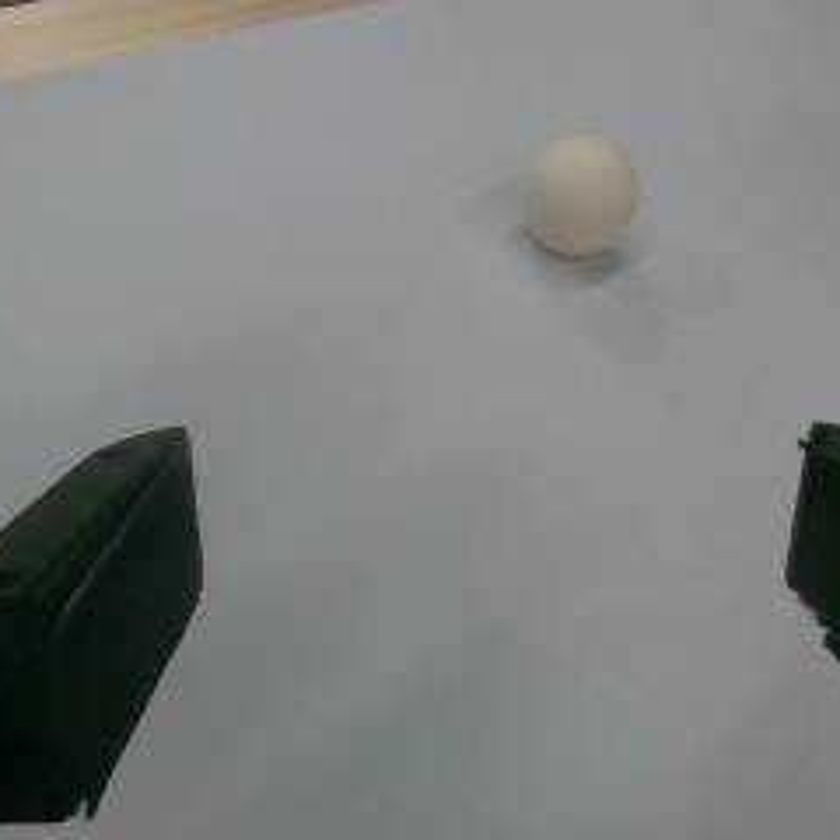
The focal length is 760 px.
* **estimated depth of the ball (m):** 0.247
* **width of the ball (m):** 0.038
